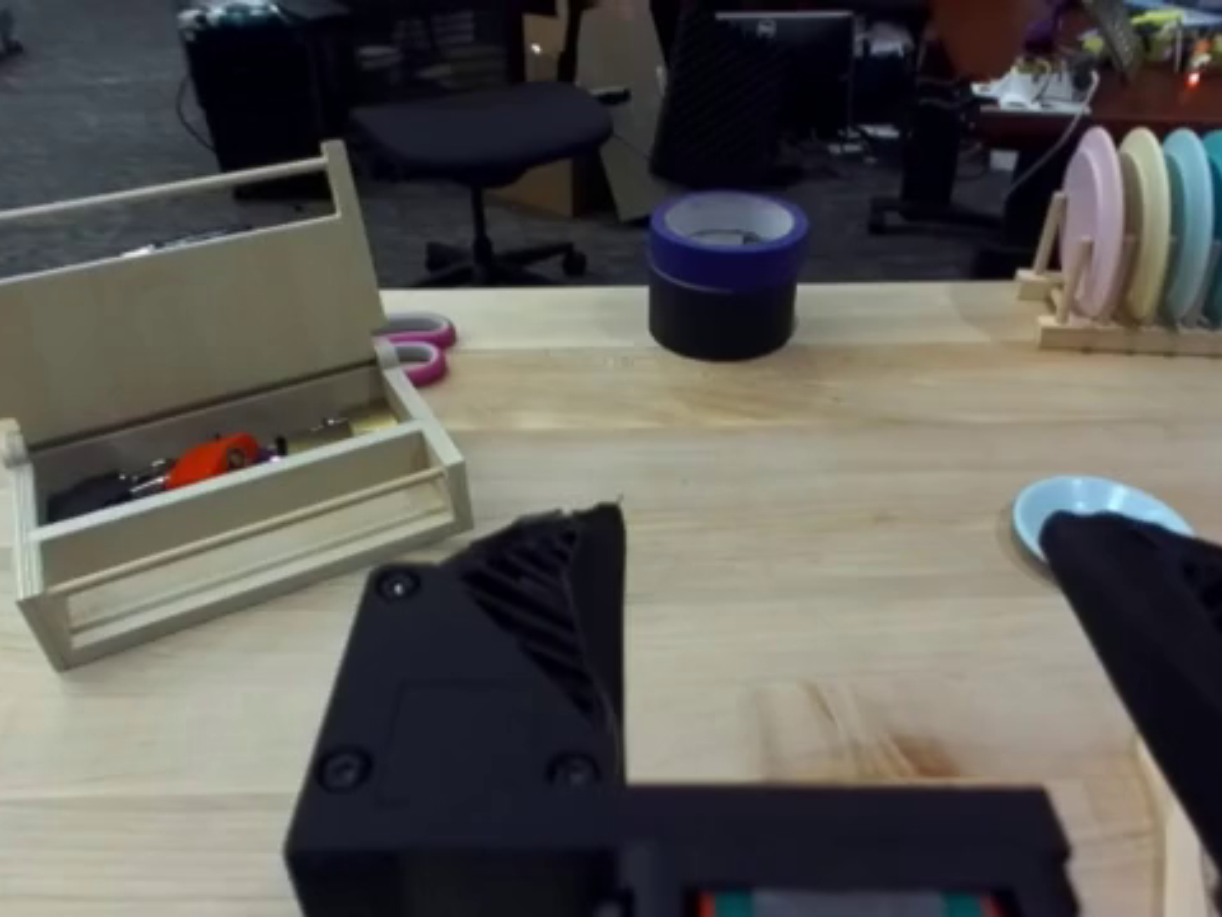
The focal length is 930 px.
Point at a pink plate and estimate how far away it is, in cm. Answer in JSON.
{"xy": [1095, 217], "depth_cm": 53.8}
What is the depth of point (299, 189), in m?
3.083
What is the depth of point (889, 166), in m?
3.258
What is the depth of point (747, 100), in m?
2.734
